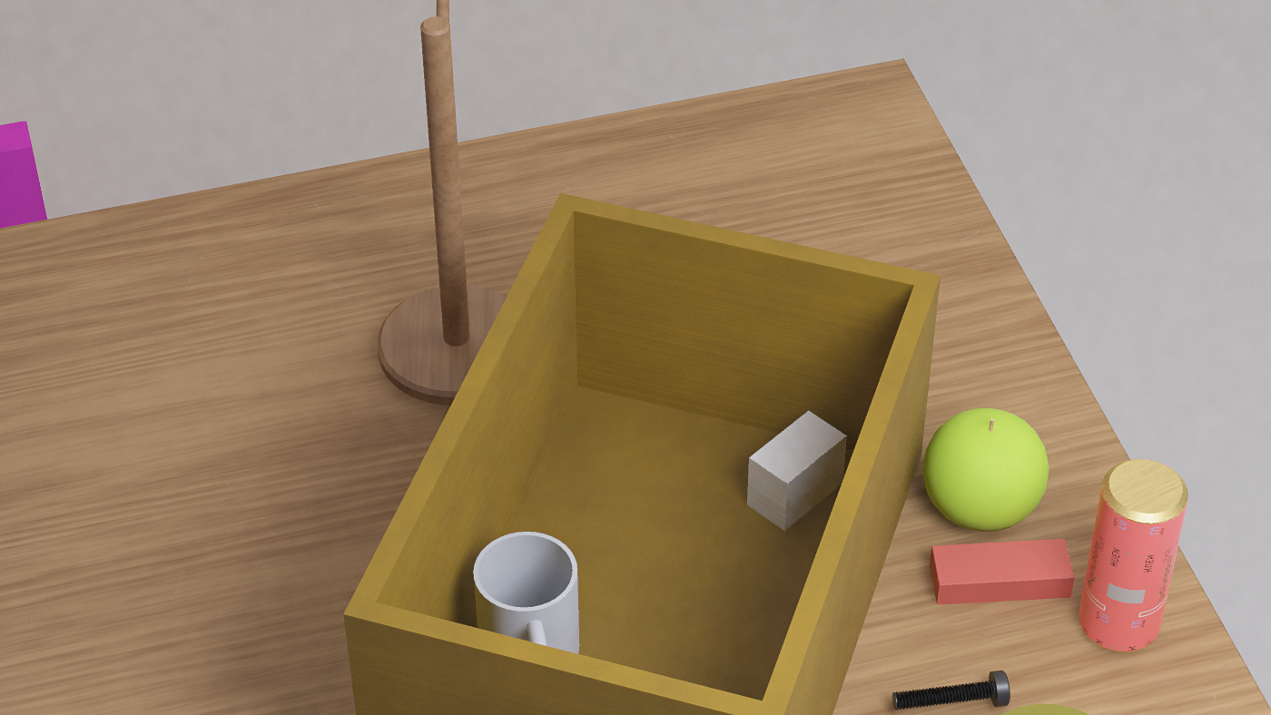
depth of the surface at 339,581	1.80m
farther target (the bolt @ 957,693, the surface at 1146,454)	The surface at 1146,454
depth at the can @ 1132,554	1.69m
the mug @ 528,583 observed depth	1.76m
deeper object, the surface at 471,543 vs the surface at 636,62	The surface at 636,62
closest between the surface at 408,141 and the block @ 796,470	The block @ 796,470
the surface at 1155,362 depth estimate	3.04m
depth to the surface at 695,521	1.83m
